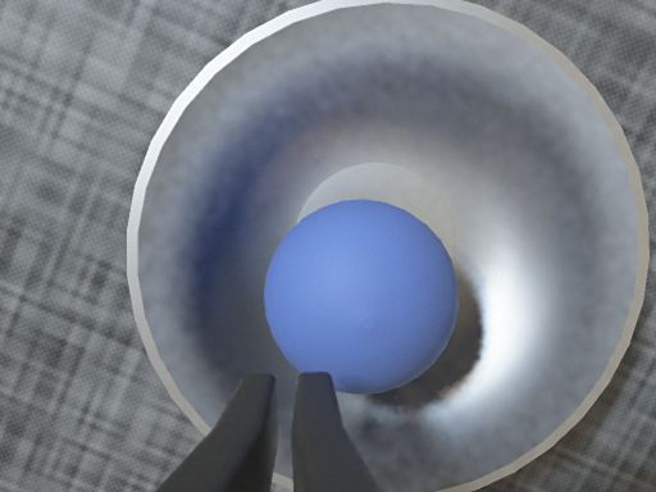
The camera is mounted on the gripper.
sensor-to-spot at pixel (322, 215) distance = 151 millimeters
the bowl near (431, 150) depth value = 186 millimeters
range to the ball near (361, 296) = 135 millimeters
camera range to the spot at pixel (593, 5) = 184 millimeters
